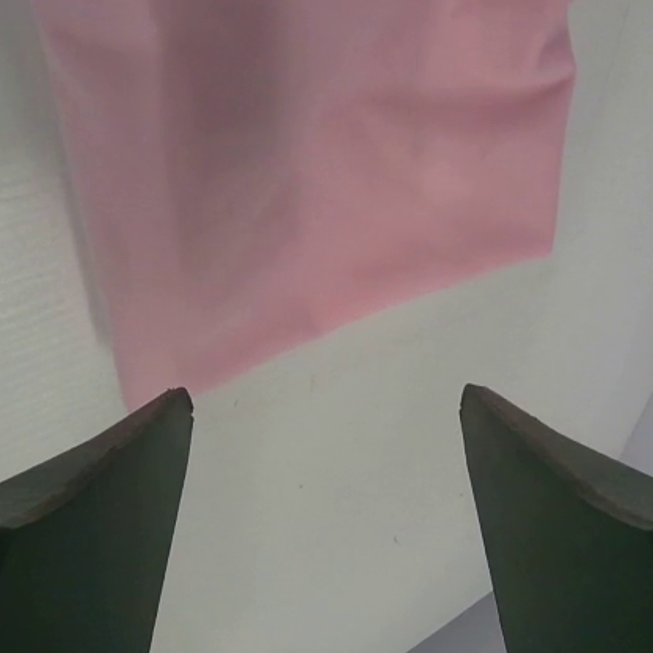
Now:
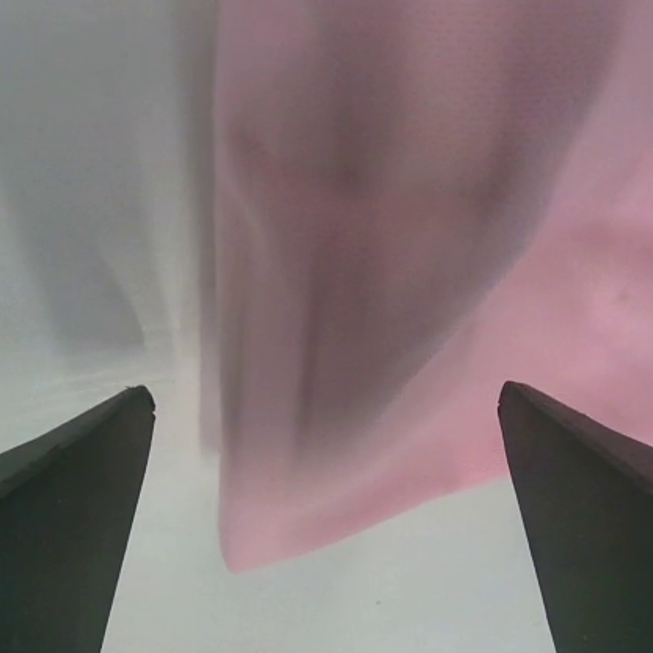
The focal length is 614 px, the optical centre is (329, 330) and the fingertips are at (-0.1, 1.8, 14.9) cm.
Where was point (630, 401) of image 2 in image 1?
[445, 240]
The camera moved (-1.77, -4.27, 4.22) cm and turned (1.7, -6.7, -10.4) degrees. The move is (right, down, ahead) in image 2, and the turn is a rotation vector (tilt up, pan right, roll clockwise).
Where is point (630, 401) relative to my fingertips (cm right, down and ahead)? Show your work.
In image 1: (445, 240)
Lens distortion: small
Without the rotation = (445, 240) rotated by (-1.7, 6.7, 10.4) degrees = (534, 286)
Parallax in y = 286 - 401 = -115 px
Pixels from centre = 286 - 330 = -44 px
Depth = (focal length · move down - pixels from centre · move ahead) / parallax = (614 · (-4.27) - (-44) · 4.22) / (-115) = (-2621.78 - (-185.68)) / (-115) = -2436.1 / (-115) = 21.2 cm
Right of the camera = (x - centre x) · depth / focal length = (630 - 329) · 21.2 / 614 = 10.4 cm
Down from the camera = (y - centre y) · depth / focal length = (401 - 330) · 21.2 / 614 = 2.5 cm
From the fingertips = (right, down, depth) - fingertips = (10.4, 2.5, 21.2) - (-0.1, 1.8, 14.9) = (10.5, 0.7, 6.3) cm
If I closed now, would that point be between the fingertips? no
